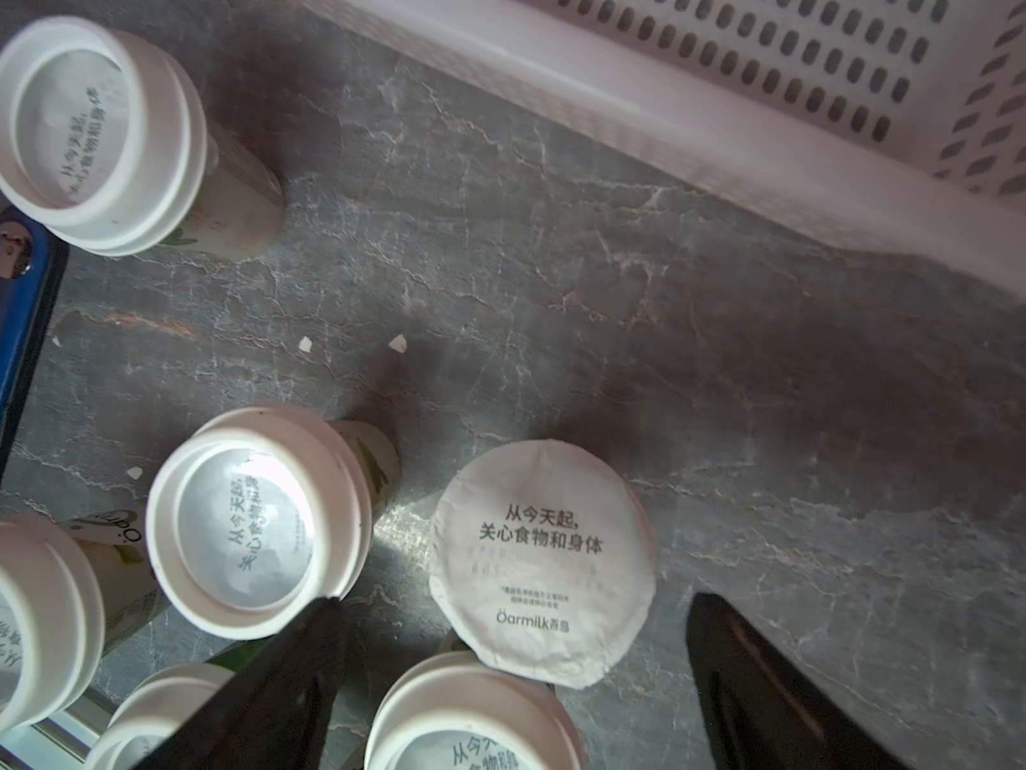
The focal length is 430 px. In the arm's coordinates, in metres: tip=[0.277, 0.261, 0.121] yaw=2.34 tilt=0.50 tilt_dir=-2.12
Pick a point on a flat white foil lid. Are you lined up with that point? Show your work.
Flat white foil lid: at (542, 559)
Where the gripper would land: (531, 547)
Error right in the image ≈ 0.004 m
Error up in the image ≈ -0.003 m
Image right, in the arm's axes = (cos(yaw), sin(yaw)) = (cos(2.34), sin(2.34)) = (-0.696, 0.718)
Image up, in the arm's axes = (-sin(yaw), cos(yaw)) = (-0.718, -0.696)
Move = error right · image right + error up · image up = 0.004 · (-0.696, 0.718) + (-0.003) · (-0.718, -0.696) = (-0.001, 0.005) m
Target = tip + move = (0.277, 0.261) + (-0.001, 0.005) = (0.276, 0.266) m
Length of the move = √((-0.001)² + 0.005²) = 0.005 m
Lined up (within 0.02 m)? 0.005 < 0.02, so yes
